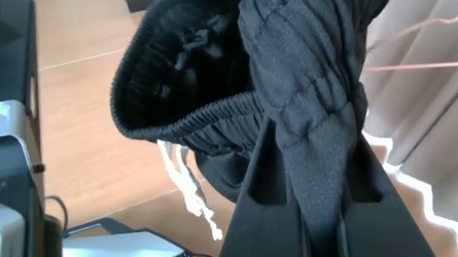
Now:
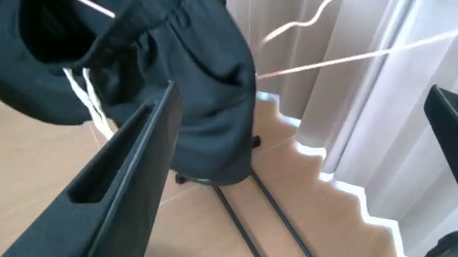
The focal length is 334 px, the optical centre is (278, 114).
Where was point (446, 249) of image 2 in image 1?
out of view
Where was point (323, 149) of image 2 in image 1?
[390, 139]
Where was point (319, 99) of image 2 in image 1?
[398, 88]
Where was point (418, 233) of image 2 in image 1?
out of view
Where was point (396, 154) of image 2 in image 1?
out of view
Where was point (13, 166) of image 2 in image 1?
[100, 117]
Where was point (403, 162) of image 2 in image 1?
out of view
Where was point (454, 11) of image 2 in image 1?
out of view
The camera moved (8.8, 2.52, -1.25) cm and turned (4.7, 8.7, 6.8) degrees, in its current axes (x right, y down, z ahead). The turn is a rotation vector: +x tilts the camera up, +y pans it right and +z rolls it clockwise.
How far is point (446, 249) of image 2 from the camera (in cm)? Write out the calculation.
Same point in image 1: out of view, so can't triangulate
Depth by eye ≈ 47.9 cm
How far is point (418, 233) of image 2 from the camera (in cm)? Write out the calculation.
Same point in image 1: out of view, so can't triangulate
Depth by eye ≈ 120.9 cm
